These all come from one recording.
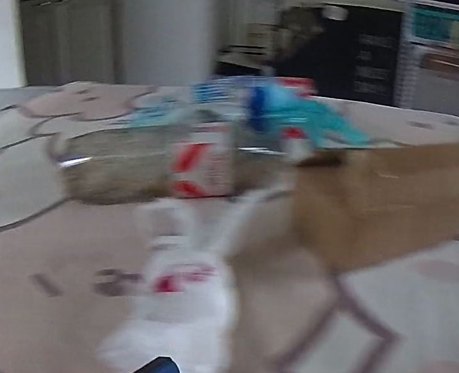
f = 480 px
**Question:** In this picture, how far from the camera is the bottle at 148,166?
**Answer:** about 16.3 inches

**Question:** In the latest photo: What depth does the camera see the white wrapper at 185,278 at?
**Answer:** about 10.4 inches

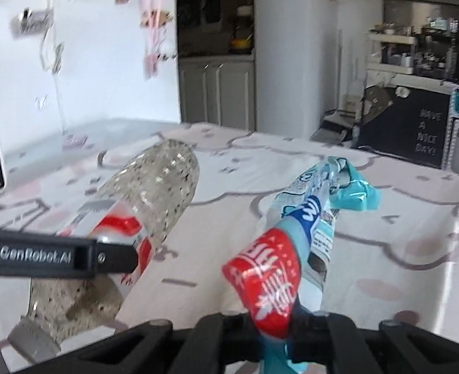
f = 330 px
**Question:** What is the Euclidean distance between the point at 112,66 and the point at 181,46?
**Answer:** about 96.3 inches

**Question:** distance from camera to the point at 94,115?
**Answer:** about 47.7 inches

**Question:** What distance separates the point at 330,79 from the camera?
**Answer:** about 95.1 inches

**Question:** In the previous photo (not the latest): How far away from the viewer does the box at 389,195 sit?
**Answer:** about 11.7 inches

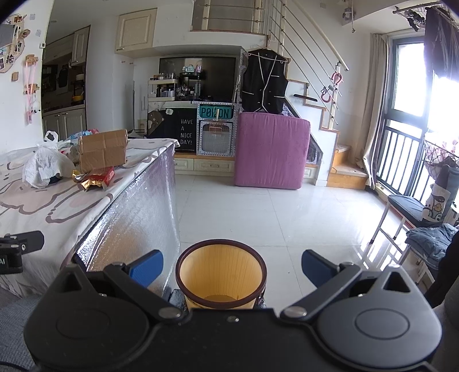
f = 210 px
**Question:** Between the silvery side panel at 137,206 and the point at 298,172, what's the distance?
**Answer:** about 75.7 inches

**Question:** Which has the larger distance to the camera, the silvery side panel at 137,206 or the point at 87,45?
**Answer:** the point at 87,45

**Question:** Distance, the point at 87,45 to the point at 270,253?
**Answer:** about 116.6 inches

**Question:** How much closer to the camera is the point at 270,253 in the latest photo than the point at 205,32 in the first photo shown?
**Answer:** 40.2 inches

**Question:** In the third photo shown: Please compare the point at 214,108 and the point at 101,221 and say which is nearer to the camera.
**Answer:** the point at 101,221

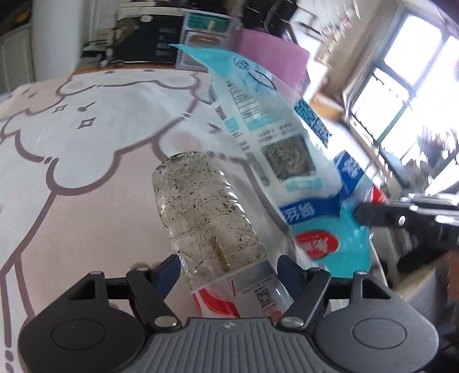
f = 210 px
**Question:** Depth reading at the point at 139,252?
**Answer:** about 7.4 inches

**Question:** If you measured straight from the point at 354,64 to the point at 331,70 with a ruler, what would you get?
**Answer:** about 14.6 inches

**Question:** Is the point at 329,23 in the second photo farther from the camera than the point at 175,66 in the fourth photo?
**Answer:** yes

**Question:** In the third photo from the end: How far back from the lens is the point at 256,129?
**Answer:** about 103.1 inches

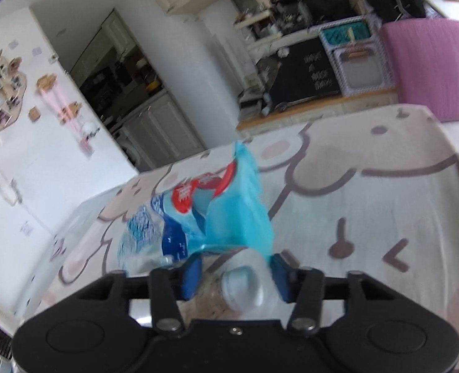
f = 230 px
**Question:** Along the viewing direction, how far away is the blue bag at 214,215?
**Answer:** about 5.4 inches

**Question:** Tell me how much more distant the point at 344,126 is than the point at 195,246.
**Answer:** about 6.2 inches

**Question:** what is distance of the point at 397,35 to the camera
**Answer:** about 35.4 inches

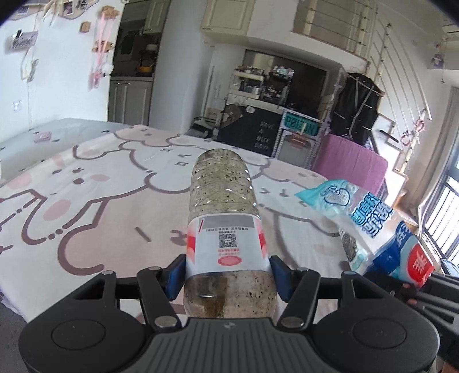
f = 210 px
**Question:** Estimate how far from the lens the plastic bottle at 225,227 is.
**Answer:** about 5.3 inches

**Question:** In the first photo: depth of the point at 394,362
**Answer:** about 9.5 inches

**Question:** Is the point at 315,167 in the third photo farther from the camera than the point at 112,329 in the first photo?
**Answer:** yes

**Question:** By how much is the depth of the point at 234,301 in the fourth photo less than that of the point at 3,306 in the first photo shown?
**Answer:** 7.8 inches

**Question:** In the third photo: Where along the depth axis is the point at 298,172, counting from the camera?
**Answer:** about 84.4 inches

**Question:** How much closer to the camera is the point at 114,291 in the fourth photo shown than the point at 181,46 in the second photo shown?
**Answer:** 131.1 inches

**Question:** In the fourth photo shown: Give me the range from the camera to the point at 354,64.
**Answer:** about 77.7 inches

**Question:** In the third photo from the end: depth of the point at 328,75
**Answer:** about 89.5 inches

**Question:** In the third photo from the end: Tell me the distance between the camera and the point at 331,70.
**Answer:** about 87.2 inches

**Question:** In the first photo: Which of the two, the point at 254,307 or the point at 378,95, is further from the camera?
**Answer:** the point at 378,95

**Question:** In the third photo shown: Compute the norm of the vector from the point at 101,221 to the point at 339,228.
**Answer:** about 69.7 inches

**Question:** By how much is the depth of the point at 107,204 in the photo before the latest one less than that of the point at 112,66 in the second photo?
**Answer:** 25.5 inches

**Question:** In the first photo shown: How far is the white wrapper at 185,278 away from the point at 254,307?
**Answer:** about 2.2 inches

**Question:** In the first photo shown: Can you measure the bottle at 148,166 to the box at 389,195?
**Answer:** about 8.3 inches

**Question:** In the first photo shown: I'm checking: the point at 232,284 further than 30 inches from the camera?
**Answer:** no

